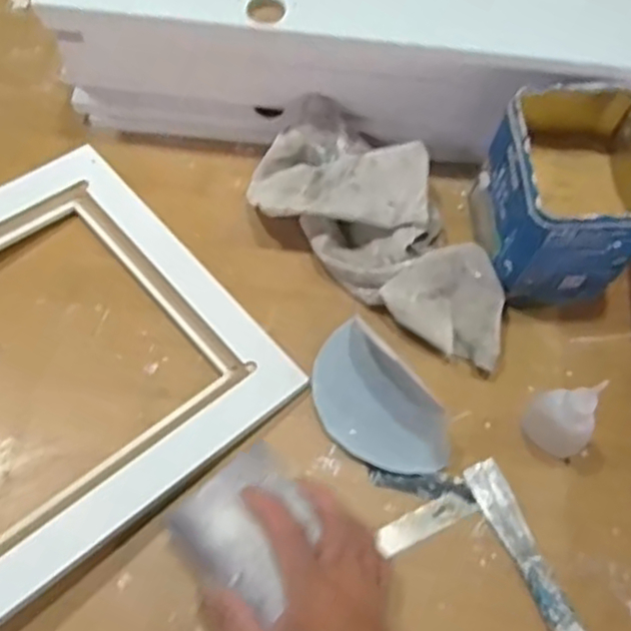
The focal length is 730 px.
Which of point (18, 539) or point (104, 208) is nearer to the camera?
point (18, 539)

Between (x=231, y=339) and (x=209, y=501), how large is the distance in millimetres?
130

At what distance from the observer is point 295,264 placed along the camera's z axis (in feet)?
1.746

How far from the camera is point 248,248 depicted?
535 millimetres

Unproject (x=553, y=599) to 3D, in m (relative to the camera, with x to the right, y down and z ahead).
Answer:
(0.142, 0.170, 0.439)

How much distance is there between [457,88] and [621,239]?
16.3 cm

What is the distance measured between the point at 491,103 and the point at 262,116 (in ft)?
0.566

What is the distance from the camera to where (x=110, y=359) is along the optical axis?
490 mm

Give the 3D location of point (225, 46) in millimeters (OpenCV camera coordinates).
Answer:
(-65, -195, 527)

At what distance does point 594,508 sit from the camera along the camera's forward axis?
472mm

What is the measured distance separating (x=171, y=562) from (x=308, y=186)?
27.0 cm

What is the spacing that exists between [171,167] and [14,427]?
0.223 meters

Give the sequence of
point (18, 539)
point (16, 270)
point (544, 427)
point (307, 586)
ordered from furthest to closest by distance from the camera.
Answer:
point (16, 270)
point (544, 427)
point (18, 539)
point (307, 586)

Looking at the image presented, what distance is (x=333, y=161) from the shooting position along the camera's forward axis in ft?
1.776

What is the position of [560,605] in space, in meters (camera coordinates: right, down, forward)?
(0.146, 0.173, 0.438)

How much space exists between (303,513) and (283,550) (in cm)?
3.5

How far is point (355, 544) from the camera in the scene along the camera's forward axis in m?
0.404

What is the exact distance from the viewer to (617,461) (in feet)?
1.597

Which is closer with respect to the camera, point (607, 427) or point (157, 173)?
point (607, 427)

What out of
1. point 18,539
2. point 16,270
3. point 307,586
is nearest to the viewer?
point 307,586

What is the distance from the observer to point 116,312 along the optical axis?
0.505 metres

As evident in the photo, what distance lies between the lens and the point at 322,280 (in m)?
0.526
